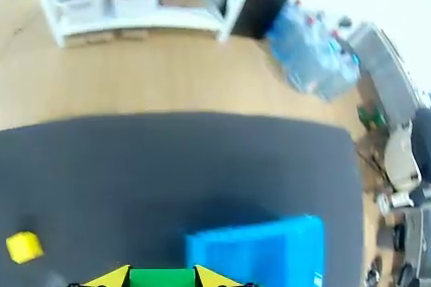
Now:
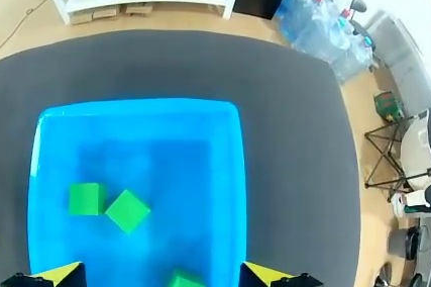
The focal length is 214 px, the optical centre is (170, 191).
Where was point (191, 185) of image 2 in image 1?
[278, 263]
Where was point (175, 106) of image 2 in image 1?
[294, 229]
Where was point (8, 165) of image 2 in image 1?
[107, 263]
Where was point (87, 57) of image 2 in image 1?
[174, 143]
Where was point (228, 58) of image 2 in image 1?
[291, 147]
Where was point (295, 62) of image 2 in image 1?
[330, 140]
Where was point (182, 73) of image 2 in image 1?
[263, 168]
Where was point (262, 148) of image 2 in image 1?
hidden
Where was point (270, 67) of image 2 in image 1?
[316, 151]
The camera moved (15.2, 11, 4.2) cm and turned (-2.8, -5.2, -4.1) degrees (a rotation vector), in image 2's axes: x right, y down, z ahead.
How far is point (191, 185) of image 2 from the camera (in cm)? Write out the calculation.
In image 1: (278, 263)
Lens distortion: too large to triangulate
Depth: about 21.8 cm
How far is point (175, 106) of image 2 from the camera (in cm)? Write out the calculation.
In image 1: (294, 229)
Lens distortion: too large to triangulate
Depth: about 15.6 cm
